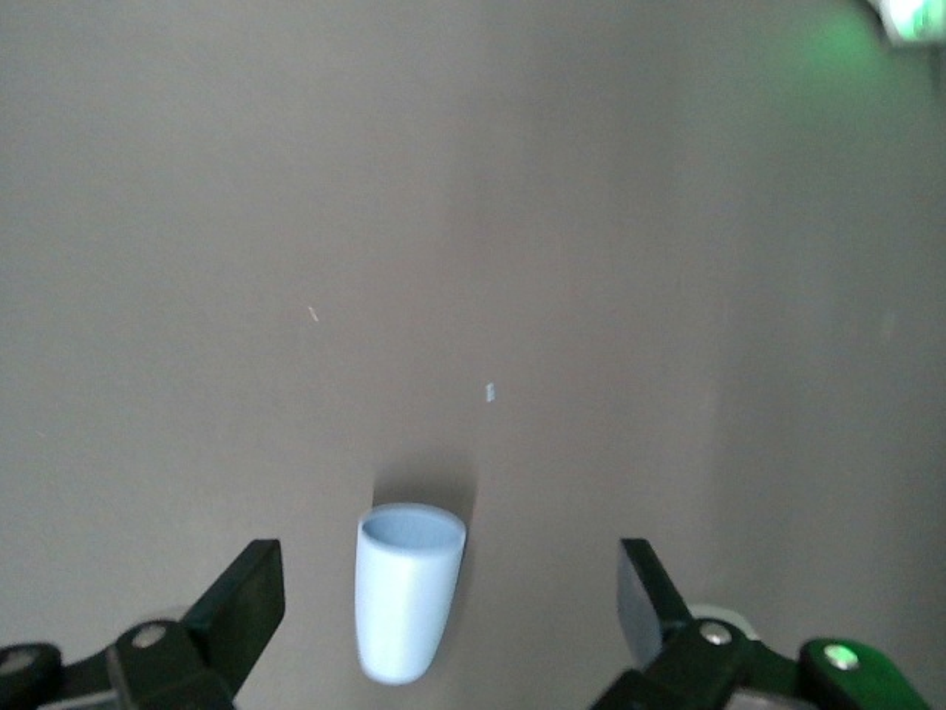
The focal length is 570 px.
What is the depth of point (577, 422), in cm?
47.6
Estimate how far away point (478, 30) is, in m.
0.448
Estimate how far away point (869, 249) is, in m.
0.523
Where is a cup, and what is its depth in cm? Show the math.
Location: (395, 573)
Opposite edges: (404, 681), (412, 503)
Apparent span = √((412 - 404)² + (681 - 503)²) = 178 px
Actual span ≈ 13.2 cm
Depth = focal length · actual span / apparent span = 570 · 13.2 / 178 = 42.3 cm
